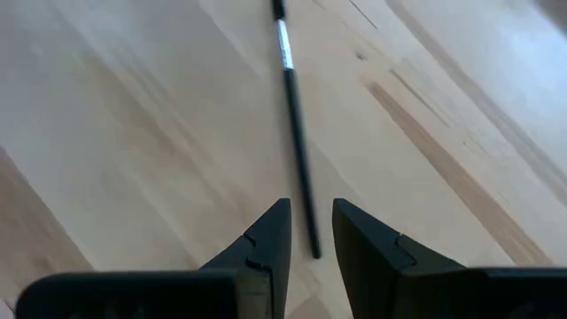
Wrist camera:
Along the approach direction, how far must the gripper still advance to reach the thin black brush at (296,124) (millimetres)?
Approximately 58 millimetres.
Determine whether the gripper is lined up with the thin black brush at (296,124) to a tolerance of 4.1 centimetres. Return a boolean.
True
